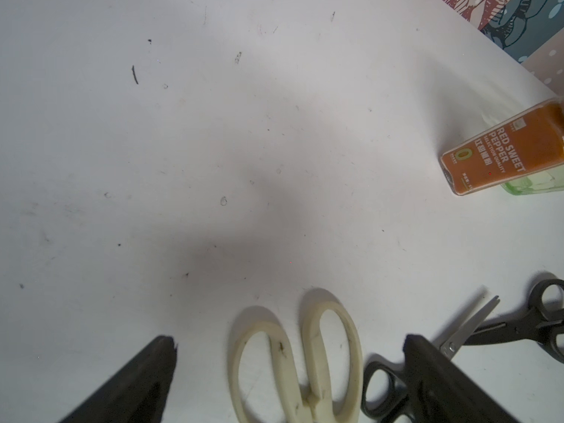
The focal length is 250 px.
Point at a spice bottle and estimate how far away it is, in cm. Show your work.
Pixel: (548, 136)
Edges: (526, 110), (548, 168)
Size in pixels = sqrt((548 - 526)**2 + (168 - 110)**2) = 62 px
Actual size ~ 4.2 cm
Distance from the camera = focal length * actual size / size in pixels = 250 * 4.2 / 62 = 16.9 cm
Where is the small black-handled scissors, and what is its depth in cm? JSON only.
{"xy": [543, 323], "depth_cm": 23.2}
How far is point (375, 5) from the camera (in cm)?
27.8
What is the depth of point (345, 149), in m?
0.211
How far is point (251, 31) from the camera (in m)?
0.209
